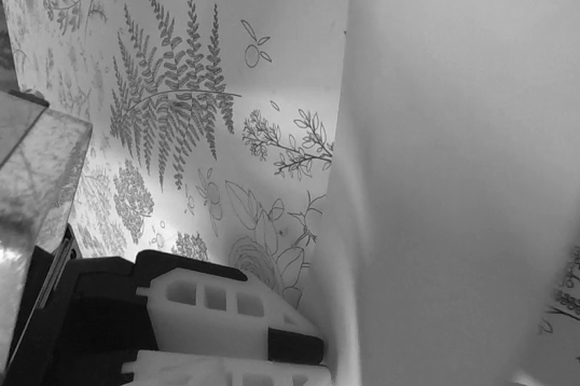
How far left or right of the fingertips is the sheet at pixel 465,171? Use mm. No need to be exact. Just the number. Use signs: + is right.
+34
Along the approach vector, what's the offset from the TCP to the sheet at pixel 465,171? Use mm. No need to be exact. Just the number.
18
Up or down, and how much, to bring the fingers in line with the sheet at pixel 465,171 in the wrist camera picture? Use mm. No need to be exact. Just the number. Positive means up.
+41
